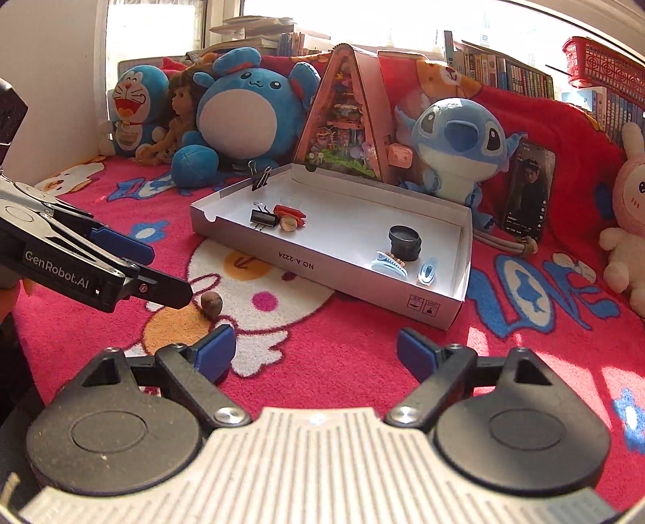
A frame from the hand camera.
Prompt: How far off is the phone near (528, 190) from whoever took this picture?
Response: 398 mm

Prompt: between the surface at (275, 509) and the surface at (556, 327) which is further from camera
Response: the surface at (556, 327)

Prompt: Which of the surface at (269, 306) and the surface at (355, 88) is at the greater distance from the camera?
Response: the surface at (355, 88)

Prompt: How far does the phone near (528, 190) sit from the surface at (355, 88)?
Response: 322 mm

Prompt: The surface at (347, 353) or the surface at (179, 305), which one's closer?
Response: the surface at (179, 305)

